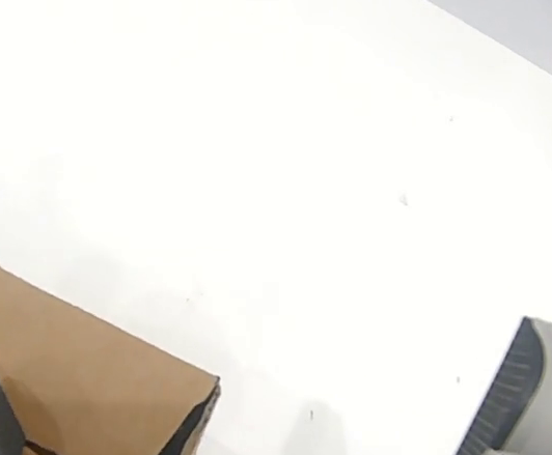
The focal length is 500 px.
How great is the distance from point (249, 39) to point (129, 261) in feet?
0.591

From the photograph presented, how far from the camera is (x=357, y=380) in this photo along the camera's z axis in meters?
0.228

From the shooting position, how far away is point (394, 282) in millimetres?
265

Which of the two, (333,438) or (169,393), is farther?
(333,438)

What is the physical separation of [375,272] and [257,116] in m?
0.115

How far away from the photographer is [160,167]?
0.271 m

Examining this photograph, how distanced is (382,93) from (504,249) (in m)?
0.124

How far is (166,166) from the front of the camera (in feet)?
0.892

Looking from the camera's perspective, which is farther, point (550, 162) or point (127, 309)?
point (550, 162)

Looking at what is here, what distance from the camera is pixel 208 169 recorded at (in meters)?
0.277

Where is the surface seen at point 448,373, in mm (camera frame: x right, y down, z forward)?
(87, 70, 242)

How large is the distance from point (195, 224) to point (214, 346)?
2.61 inches

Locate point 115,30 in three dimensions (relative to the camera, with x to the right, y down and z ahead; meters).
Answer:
(-0.095, -0.120, 0.321)

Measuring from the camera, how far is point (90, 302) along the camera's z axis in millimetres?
218

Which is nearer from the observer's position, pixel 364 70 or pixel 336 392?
pixel 336 392

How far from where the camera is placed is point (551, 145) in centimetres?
35.6

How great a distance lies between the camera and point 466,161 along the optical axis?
328mm

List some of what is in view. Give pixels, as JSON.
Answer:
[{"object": "carton", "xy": [66, 367]}]
